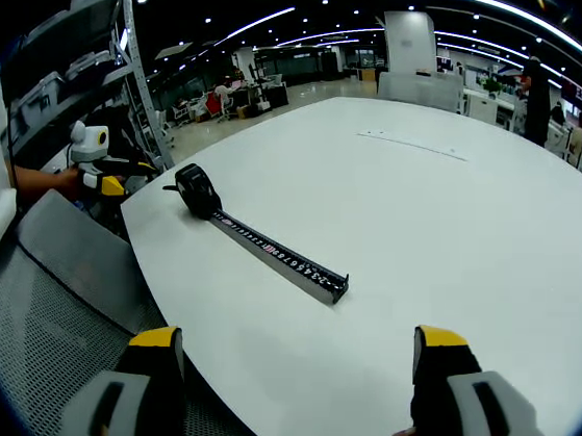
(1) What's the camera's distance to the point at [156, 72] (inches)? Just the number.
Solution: 165.1
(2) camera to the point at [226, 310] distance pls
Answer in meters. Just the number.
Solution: 0.212
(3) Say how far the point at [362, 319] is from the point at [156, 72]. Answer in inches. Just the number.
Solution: 270.7
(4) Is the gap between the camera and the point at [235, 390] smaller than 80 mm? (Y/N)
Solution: N
